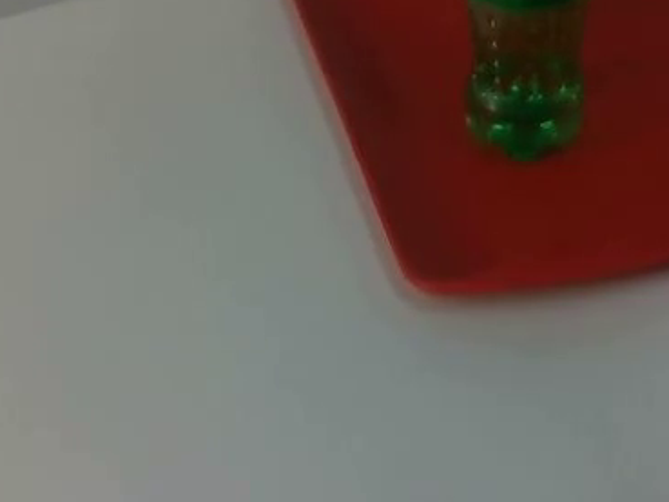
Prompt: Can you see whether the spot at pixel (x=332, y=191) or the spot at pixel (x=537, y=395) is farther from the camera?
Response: The spot at pixel (x=332, y=191)

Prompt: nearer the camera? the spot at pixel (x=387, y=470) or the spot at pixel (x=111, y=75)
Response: The spot at pixel (x=387, y=470)

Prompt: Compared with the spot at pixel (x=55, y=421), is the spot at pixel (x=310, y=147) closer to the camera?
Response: No

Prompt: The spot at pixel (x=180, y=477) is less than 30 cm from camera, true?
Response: No

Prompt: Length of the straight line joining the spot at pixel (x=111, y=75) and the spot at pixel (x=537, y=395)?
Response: 34.3 cm

